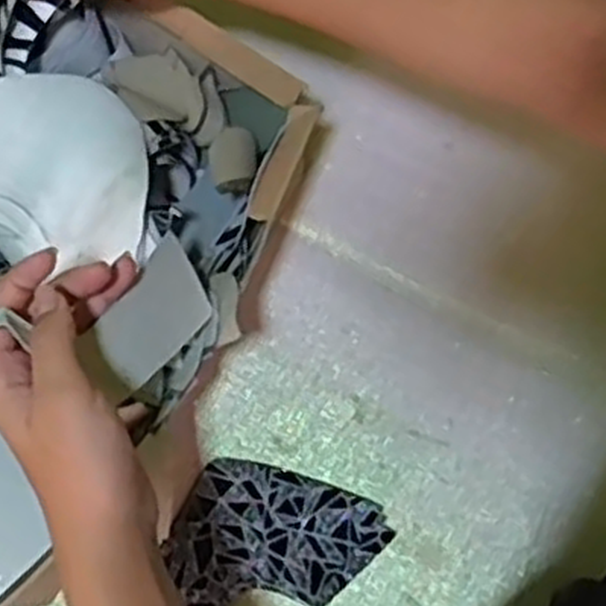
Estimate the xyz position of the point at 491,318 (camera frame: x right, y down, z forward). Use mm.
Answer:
(118, 8, 622)

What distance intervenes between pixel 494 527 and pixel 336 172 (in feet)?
0.779

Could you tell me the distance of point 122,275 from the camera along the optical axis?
443 mm

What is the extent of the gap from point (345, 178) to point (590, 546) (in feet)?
0.862

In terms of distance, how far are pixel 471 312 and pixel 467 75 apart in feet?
0.774

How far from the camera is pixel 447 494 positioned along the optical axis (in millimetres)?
594

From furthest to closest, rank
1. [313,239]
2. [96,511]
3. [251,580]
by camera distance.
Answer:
[313,239] > [251,580] > [96,511]

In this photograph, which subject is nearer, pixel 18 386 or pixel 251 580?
pixel 18 386

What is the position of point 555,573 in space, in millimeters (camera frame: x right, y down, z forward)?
(142, 152, 584)

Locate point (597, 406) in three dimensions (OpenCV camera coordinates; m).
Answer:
(0.175, 0.060, 0.604)

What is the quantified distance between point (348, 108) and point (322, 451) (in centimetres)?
22.5

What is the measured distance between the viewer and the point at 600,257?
2.069 feet

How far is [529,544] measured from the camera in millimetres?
588

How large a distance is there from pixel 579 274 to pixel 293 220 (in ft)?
0.605

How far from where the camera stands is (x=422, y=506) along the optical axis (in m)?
0.592

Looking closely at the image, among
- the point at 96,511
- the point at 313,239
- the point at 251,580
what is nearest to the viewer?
the point at 96,511

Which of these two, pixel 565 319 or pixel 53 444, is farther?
pixel 565 319

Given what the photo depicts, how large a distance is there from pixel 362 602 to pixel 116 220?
0.852ft

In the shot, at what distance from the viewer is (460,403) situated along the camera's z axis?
0.606 metres

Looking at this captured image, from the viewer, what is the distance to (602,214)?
63.4cm

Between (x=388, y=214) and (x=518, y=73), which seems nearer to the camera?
(x=518, y=73)

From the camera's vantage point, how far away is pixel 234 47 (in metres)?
0.541

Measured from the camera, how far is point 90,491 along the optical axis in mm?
378
